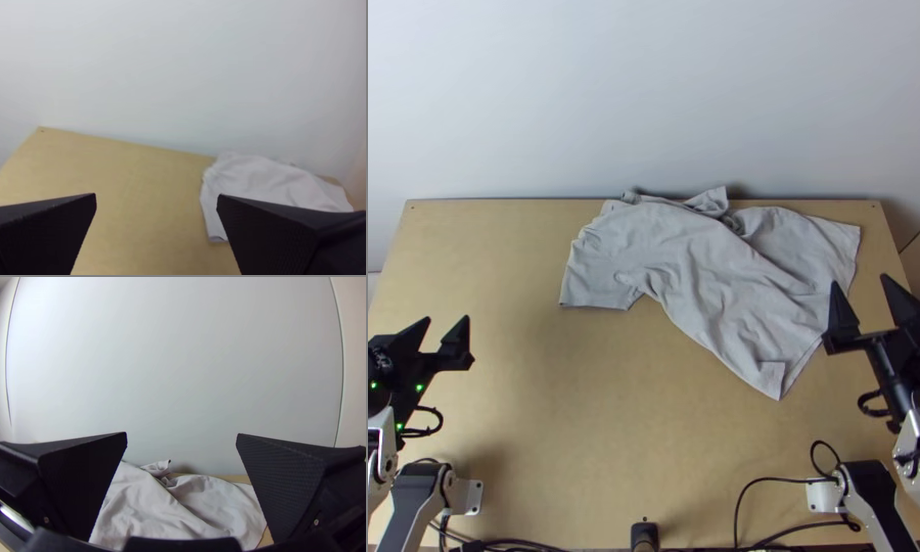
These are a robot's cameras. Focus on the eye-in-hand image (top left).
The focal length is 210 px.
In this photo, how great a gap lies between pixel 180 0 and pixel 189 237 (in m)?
0.51

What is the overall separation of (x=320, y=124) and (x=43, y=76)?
0.93 meters

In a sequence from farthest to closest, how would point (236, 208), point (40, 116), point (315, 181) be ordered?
1. point (315, 181)
2. point (40, 116)
3. point (236, 208)

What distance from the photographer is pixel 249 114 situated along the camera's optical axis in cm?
60.7

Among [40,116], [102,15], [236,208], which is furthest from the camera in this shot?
[40,116]

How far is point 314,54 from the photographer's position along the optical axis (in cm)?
53.8

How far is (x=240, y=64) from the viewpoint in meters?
0.53

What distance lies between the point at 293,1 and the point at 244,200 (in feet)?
2.06

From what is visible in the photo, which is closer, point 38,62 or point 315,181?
point 38,62

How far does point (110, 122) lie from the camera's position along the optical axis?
1.750 feet

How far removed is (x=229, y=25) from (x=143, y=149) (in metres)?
0.40

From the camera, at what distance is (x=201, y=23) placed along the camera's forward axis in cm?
45.4

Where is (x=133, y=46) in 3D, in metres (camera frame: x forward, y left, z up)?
(0.453, 0.113, 0.218)

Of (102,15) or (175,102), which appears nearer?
(102,15)

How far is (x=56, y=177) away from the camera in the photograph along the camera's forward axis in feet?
1.17

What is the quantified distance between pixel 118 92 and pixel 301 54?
557 millimetres

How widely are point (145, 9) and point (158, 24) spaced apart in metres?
0.05

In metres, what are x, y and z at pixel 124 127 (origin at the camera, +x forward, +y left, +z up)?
(0.548, 0.158, 0.028)

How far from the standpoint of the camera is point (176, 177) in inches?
19.14

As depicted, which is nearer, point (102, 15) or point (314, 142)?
point (102, 15)

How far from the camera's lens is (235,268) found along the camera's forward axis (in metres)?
0.29

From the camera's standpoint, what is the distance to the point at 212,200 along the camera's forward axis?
44.1 centimetres

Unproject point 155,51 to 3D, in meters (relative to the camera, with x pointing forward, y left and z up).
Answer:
(0.470, 0.063, 0.206)
